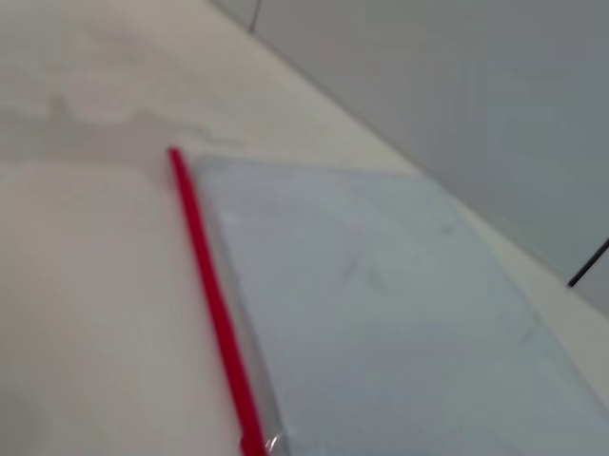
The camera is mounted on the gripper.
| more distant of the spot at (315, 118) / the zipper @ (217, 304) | spot at (315, 118) |
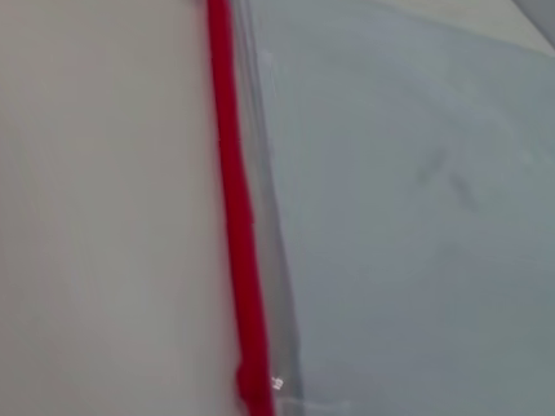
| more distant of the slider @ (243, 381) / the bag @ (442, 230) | bag |
